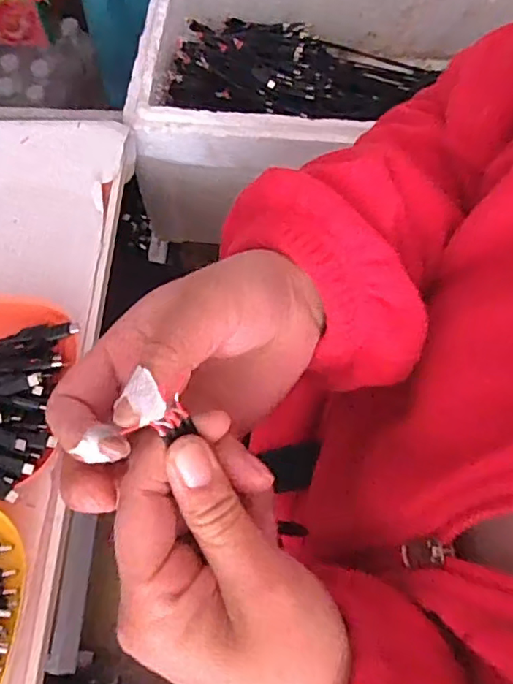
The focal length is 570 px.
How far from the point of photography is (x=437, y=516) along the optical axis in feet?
0.81

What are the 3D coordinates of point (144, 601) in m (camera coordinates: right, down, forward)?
(-0.038, 0.082, 0.193)

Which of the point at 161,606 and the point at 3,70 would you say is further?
the point at 3,70

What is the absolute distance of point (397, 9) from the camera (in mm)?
738

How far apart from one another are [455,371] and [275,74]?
46.1cm

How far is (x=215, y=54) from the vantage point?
0.60 meters

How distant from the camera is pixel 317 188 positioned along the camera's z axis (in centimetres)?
27.5

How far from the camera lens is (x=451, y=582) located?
9.33 inches

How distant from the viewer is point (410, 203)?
30.0cm

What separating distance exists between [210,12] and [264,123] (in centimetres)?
32.4

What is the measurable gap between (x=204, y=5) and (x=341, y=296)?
645mm

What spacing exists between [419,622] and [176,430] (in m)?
0.13

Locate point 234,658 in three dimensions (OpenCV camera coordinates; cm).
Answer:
(-0.9, 9.8, 19.4)

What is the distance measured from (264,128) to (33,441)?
0.35 metres

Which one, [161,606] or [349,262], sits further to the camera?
[349,262]

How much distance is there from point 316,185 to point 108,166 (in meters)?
0.28

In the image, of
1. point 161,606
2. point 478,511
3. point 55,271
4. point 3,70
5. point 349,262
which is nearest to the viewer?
point 161,606

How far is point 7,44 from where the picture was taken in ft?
3.00

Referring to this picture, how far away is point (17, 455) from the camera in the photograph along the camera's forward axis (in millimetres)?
363

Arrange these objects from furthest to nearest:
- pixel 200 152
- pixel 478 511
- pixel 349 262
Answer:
1. pixel 200 152
2. pixel 349 262
3. pixel 478 511

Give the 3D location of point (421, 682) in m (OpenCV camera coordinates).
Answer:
(0.056, 0.118, 0.223)

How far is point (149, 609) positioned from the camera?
19.3 cm
